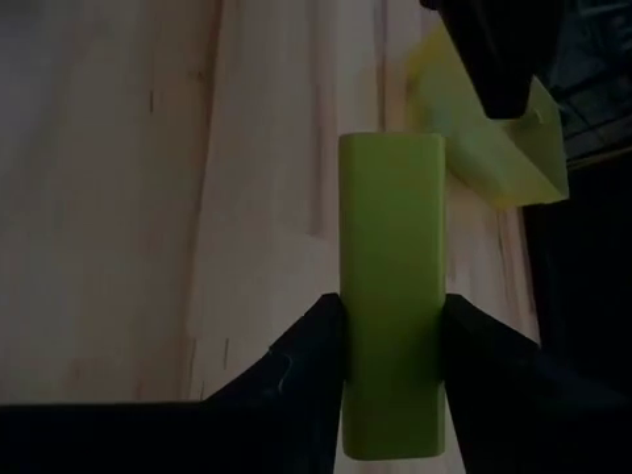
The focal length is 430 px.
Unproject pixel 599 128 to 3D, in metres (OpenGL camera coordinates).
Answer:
(1.999, 0.766, -2.840)

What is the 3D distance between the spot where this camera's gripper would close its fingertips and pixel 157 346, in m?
0.13

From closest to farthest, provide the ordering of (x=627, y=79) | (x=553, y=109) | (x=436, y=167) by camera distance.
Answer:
(x=436, y=167) < (x=553, y=109) < (x=627, y=79)

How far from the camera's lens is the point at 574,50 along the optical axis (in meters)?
3.05

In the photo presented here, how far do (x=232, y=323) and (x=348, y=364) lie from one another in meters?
0.13

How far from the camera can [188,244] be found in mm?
213

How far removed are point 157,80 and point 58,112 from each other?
0.169 feet

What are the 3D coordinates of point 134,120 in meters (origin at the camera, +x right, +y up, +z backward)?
(-0.086, 0.056, -0.211)

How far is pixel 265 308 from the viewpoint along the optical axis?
0.761ft

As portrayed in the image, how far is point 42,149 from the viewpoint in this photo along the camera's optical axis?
7.22 inches

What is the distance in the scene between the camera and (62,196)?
0.602 ft

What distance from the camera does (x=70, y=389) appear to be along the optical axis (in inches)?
6.65

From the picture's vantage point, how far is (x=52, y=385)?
166 mm

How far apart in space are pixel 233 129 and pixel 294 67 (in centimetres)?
7.6

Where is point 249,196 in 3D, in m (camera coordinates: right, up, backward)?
(-0.036, 0.022, -0.243)

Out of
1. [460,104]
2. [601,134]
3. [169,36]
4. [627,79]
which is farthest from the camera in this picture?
[601,134]

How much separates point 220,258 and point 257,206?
4.0cm

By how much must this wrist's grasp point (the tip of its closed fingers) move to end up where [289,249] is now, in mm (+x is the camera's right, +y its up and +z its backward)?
(-34, 12, -143)

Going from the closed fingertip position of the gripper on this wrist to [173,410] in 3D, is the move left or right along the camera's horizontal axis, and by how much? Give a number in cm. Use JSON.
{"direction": "left", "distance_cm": 3.1}

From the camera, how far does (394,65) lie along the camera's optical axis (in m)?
0.38

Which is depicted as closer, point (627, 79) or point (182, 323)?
point (182, 323)

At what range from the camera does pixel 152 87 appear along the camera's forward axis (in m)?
0.22

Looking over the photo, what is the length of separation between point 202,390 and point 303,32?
245 mm

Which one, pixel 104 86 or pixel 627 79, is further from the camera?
pixel 627 79

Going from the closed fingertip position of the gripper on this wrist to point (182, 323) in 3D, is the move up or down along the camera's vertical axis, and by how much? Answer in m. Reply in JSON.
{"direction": "down", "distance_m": 0.021}

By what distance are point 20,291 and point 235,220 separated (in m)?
0.10

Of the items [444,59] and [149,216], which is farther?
[444,59]
